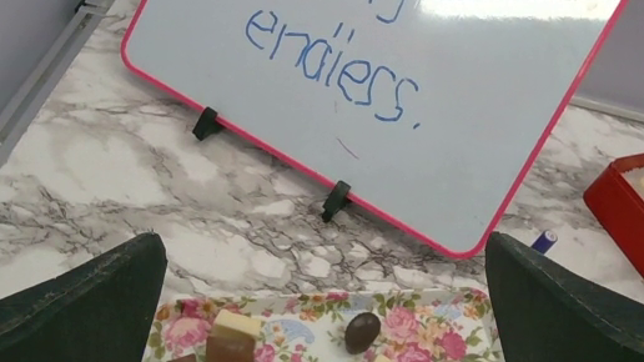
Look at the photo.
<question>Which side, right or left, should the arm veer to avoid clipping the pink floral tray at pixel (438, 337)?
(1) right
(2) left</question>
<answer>2</answer>
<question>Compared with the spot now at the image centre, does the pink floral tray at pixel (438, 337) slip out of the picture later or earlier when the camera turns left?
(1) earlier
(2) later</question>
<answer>1</answer>
